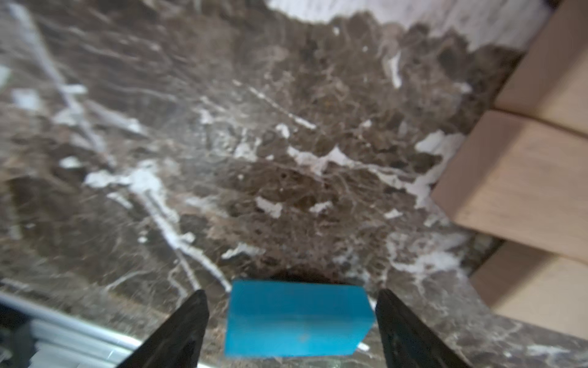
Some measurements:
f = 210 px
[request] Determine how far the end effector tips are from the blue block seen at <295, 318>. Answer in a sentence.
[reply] The blue block seen at <295, 318> sits 1.2 centimetres from the gripper's fingertips.
